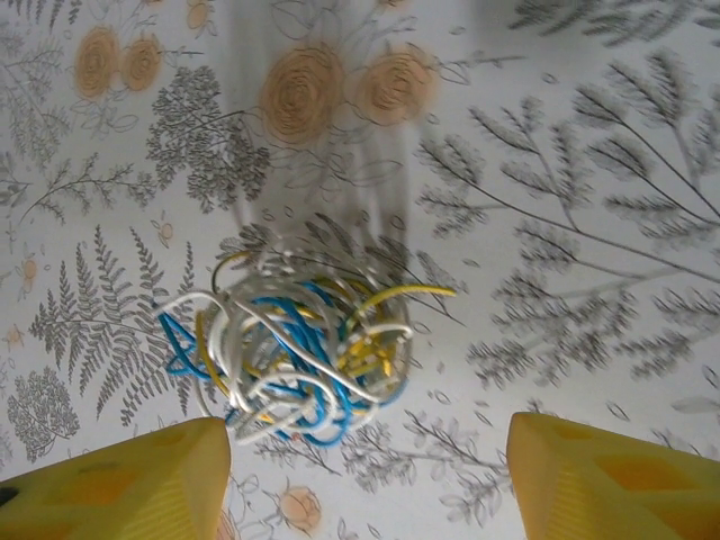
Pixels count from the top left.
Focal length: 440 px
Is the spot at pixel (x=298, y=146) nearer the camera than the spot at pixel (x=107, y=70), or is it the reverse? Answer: the spot at pixel (x=298, y=146)
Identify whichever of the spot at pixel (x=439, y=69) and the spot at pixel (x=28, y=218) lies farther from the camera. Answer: the spot at pixel (x=28, y=218)
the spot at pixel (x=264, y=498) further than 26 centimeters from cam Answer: no
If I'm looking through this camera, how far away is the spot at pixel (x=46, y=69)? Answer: 26.6 centimeters
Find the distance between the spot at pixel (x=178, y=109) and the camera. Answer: 20.8 centimeters
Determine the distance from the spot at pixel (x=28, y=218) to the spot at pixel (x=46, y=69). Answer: 9.2 centimeters
